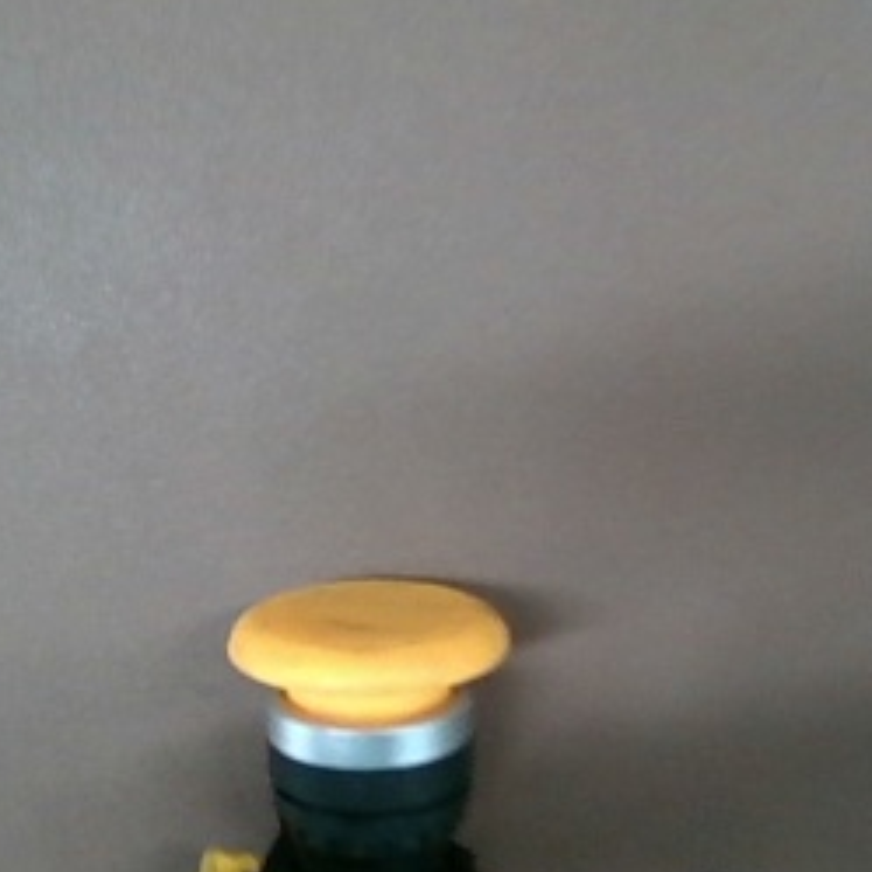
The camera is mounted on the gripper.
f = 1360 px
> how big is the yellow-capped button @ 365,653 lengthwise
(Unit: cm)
~3.9 cm.
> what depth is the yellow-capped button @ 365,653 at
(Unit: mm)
~185 mm.
